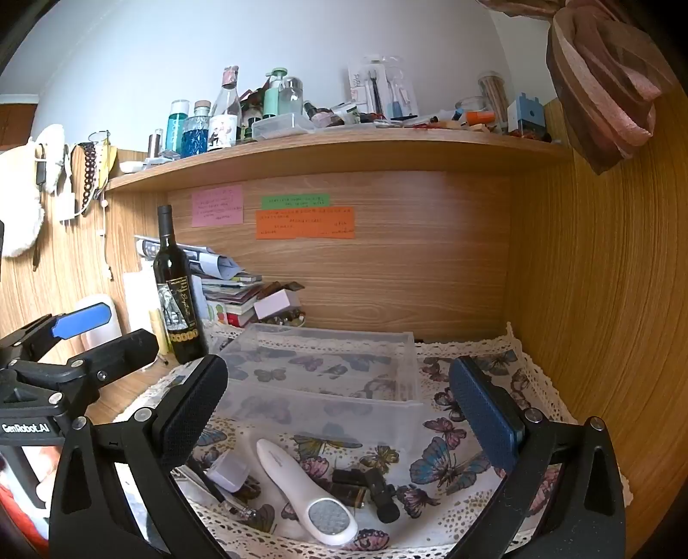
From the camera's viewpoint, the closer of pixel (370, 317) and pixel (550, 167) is pixel (550, 167).
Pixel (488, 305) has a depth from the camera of 47.7 cm.
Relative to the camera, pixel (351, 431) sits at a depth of 25.6 cm.
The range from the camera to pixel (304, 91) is 45.0 cm.
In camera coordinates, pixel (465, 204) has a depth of 44.0 cm.
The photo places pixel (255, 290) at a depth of 49.6 cm.
